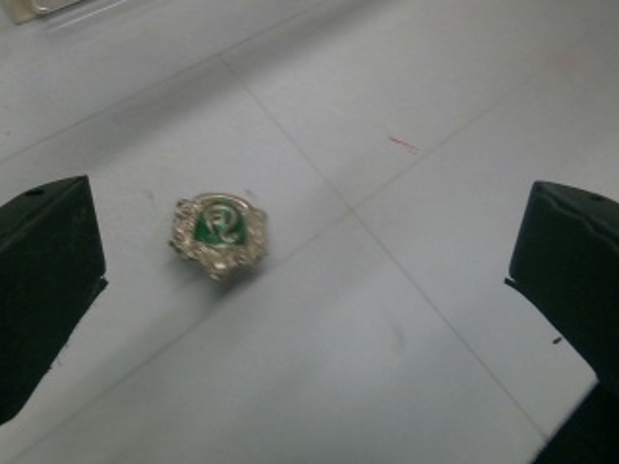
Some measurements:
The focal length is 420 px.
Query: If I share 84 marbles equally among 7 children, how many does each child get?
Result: Each child gets 12 marbles.
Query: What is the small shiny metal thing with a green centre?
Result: A crest-like badge or ring
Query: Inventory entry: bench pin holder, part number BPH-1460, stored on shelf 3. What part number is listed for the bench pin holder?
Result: The part number listed is BPH-1460.
Query: How far is pixel (198, 329) from me, looking through this camera?
Result: 14.1 centimetres.
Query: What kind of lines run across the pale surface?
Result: Thin, straight lines cross it like the joints between large tiles.
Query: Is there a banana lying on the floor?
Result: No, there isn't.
